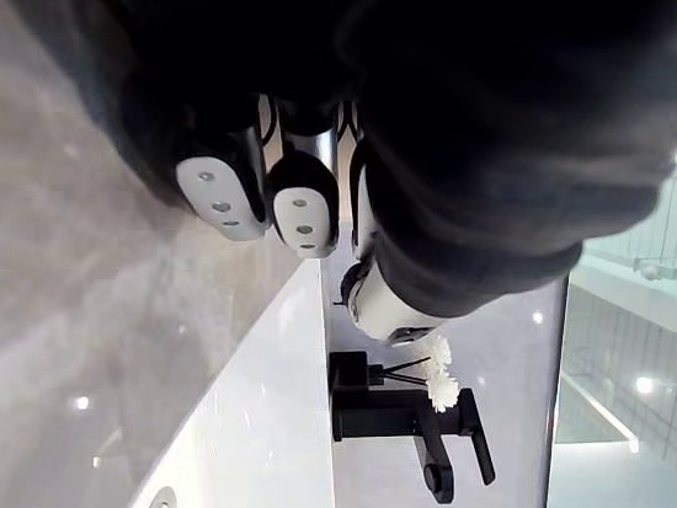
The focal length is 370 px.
If I'm looking through this camera, how far away is point <435, 311>? I need it in millimetres. Answer in a sentence.
The distance between the lens and point <435, 311> is 80 mm.

If I'm looking through this camera, how far away is point <196, 229>? I need it in millimetres. Answer in a sentence.
The distance between the lens and point <196, 229> is 116 mm.

If I'm looking through this camera, how far away is point <160, 148>? I need it in millimetres. Answer in a sentence.
The distance between the lens and point <160, 148> is 98 mm.

If I'm looking through this camera, how far away is point <308, 208>? I need it in millimetres. Answer in a sentence.
The distance between the lens and point <308, 208> is 97 mm.

If I'm looking through this camera, how far away is point <387, 315>? I need it in millimetres. Answer in a sentence.
The distance between the lens and point <387, 315> is 96 mm.

If I'm looking through this camera, how far away is point <60, 361>? I need it in millimetres. Answer in a sentence.
The distance between the lens and point <60, 361> is 74 mm.

